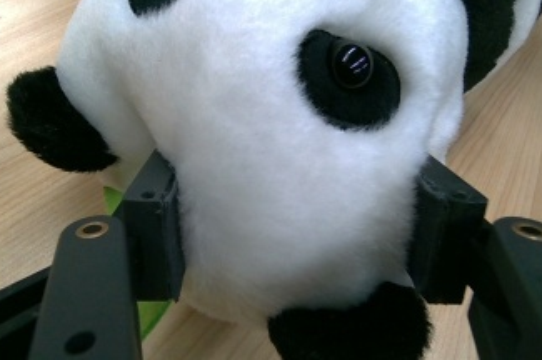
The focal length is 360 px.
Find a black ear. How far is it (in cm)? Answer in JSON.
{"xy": [50, 127], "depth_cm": 9.7}
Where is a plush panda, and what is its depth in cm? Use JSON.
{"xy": [284, 70], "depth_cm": 8.1}
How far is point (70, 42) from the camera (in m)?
0.094
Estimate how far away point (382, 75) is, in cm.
8.3
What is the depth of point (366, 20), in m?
0.082
